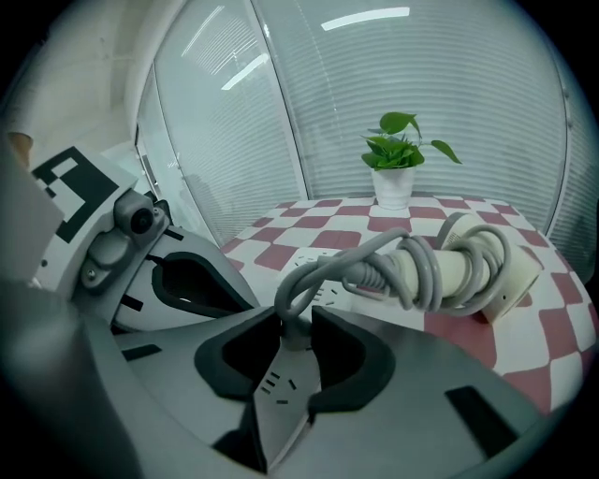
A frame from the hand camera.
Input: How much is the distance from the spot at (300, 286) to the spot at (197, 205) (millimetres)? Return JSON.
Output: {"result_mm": 1355}
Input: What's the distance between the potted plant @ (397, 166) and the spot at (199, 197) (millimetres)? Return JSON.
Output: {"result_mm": 1264}
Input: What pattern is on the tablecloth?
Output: Red and white checks
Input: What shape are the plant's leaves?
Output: The leaves are broad and roughly heart-shaped with pointed tips.
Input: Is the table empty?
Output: No, there are things on the table, including a potted plant.
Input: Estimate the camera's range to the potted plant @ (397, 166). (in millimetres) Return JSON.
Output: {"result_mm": 233}
